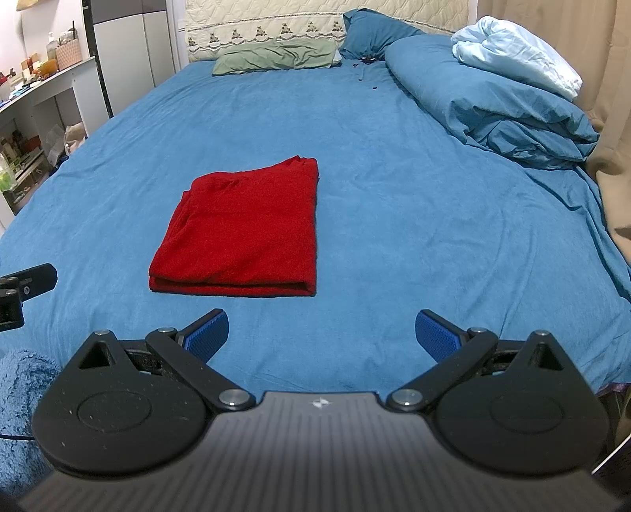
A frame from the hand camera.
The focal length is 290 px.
Not the pixel distance, the real one: how far is the point at [376, 328] from the point at [240, 42]?
Answer:
My estimate is 1769 millimeters.
Give me the range from the camera to the point at [264, 139].
Answer:
It's 682 millimeters away.
Which is closer to where the photo was taken from, the point at [486, 99] or the point at [240, 42]?
Answer:
The nearer one is the point at [486, 99].
i need the depth for the point at [376, 328]
Answer:
About 327 millimeters.
Depth of the point at [222, 357] from the viewer?
Answer:
The depth is 301 millimeters.
Need depth of the point at [528, 307] from the camera.
Answer:
Roughly 329 millimeters.
